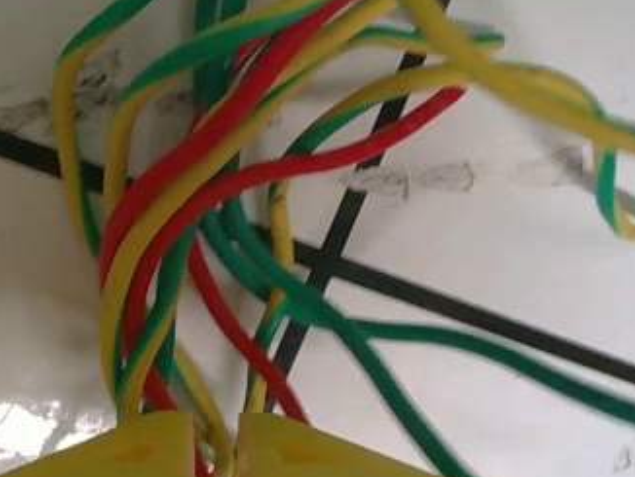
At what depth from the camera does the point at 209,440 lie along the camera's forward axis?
0.417ft

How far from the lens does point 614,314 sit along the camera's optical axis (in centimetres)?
15.8

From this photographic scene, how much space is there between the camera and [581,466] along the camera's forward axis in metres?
0.166

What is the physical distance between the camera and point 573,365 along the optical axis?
0.517 feet

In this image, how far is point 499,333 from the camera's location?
0.486 ft

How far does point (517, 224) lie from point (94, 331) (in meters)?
0.076

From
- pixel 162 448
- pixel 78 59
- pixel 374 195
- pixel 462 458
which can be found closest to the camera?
pixel 162 448

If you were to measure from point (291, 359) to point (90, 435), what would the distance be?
0.114ft

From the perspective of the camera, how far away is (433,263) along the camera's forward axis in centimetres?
13.8

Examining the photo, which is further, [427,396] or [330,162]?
[427,396]

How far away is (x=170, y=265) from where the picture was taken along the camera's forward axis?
10.3cm

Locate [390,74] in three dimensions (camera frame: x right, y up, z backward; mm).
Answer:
(12, 26, -125)

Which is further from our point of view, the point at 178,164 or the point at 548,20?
the point at 548,20

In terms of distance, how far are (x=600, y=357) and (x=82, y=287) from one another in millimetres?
102

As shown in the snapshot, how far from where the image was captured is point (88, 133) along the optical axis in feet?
0.350

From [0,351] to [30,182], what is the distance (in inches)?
1.02

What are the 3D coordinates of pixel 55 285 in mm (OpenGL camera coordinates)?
(-39, -7, -111)

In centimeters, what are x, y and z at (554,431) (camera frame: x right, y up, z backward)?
(4.5, -3.7, -16.0)

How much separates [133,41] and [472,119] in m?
0.059

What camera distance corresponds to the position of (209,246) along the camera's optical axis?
0.374 ft

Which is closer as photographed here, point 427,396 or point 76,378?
point 76,378

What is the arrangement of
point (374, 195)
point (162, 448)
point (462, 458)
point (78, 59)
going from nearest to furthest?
point (162, 448), point (78, 59), point (374, 195), point (462, 458)

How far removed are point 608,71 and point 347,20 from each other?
0.218 feet
